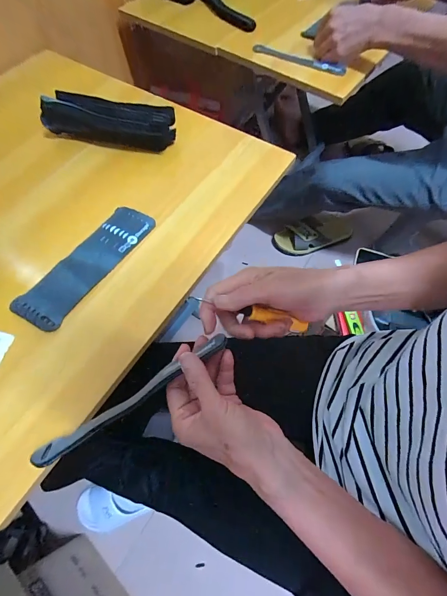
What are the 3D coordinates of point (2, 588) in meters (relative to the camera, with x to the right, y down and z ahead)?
(-0.288, 0.379, 0.390)

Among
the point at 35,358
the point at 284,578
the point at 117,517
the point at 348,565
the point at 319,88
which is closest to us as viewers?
the point at 348,565

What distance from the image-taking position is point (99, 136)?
493 millimetres

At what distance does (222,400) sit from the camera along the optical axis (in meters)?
0.246

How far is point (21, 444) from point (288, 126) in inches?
50.81

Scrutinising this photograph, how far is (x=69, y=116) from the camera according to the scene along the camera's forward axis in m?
0.464

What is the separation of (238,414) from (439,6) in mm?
990

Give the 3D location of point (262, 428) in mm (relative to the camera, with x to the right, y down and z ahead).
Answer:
(33, 109, 250)

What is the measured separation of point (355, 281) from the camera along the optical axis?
276mm

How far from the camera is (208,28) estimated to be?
0.721 m

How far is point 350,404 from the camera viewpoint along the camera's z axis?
34.2 cm

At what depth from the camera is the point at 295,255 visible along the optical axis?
39.31 inches

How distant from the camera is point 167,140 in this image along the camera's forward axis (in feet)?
1.628

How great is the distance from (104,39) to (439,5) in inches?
34.02

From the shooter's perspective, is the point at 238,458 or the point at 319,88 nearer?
the point at 238,458

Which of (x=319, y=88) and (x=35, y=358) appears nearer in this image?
(x=35, y=358)

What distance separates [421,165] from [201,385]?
2.367 feet

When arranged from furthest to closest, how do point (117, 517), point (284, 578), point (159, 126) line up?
point (117, 517) → point (159, 126) → point (284, 578)

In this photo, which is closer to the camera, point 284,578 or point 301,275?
point 301,275

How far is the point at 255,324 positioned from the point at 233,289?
44mm

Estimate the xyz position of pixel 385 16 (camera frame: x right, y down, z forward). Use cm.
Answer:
(27.9, -48.4, 51.4)

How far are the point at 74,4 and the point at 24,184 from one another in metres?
0.611

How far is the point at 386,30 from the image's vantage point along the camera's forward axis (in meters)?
0.508
